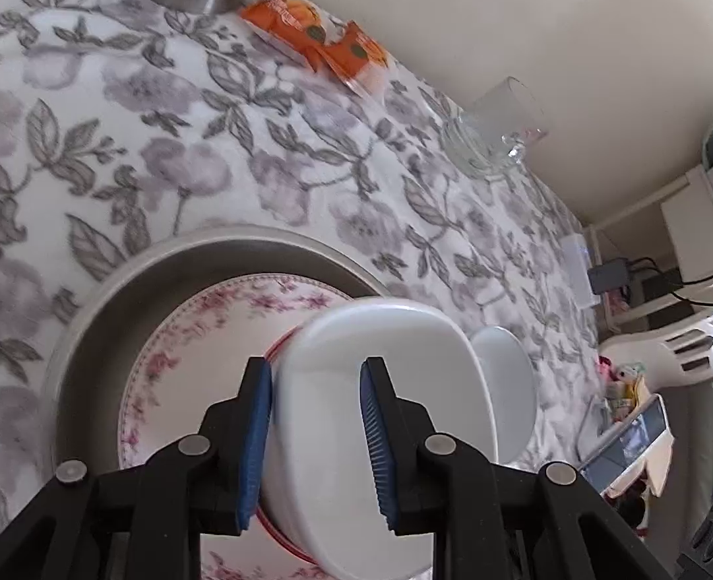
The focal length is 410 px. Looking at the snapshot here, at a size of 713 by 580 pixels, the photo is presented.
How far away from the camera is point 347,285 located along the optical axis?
24.4cm

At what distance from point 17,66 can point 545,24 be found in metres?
0.589

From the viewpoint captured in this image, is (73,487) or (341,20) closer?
(73,487)

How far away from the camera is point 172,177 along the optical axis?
0.246 m

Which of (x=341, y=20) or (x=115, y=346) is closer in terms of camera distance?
(x=115, y=346)

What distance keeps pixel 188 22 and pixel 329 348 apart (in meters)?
0.336

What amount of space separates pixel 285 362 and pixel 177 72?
267mm

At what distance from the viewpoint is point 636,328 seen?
1.945 feet

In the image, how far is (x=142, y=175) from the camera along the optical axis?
0.234 meters

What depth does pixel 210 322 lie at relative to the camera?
19.7 cm

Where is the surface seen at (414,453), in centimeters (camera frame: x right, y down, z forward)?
(1.4, 3.7, 8.6)

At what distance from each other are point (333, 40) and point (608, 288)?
0.501m

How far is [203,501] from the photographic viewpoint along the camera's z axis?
0.221 feet

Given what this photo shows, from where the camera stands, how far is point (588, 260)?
0.573 m

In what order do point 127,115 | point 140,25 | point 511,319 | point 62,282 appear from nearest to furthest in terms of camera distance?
point 62,282 < point 127,115 < point 140,25 < point 511,319

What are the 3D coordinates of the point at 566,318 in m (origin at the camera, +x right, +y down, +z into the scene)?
(0.300, 0.043, 0.522)

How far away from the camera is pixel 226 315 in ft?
0.671

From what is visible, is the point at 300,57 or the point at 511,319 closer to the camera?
the point at 300,57

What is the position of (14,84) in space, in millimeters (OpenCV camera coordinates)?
(-238, -144, 180)

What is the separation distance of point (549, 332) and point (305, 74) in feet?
1.363

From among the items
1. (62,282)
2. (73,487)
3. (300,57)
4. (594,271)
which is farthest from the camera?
(594,271)

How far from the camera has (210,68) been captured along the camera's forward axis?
283mm

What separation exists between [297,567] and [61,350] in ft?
0.529
